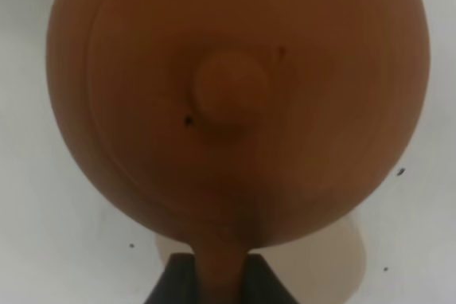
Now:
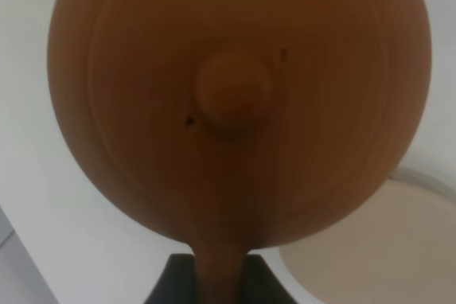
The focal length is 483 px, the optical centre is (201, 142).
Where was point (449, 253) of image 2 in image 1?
[321, 247]
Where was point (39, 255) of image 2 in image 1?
out of view
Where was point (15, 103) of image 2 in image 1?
out of view
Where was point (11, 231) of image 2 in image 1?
out of view
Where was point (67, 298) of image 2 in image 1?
out of view
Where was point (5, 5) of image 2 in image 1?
out of view
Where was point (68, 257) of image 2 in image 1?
out of view
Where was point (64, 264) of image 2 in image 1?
out of view
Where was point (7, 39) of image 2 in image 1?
out of view
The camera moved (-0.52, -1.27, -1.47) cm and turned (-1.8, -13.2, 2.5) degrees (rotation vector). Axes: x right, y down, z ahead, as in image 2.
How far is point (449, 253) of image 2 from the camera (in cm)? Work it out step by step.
In image 1: (321, 247)
Lens distortion: small
Corrected for the turn = (321, 247) rotated by (1.8, 13.2, -2.5) degrees = (452, 232)
Shift in y = 232 - 253 = -21 px
Pixels from centre = 232 - 142 = 90 px
Depth = (focal length * move down - pixels from centre * move ahead) / shift = (483 * (-1.27) - 90 * (-1.47)) / (-21) = (-613.41 - (-132.3)) / (-21) = -481.11 / (-21) = 22.9 cm
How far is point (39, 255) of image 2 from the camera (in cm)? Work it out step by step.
In image 1: out of view, so can't triangulate
Depth ~ 31.4 cm
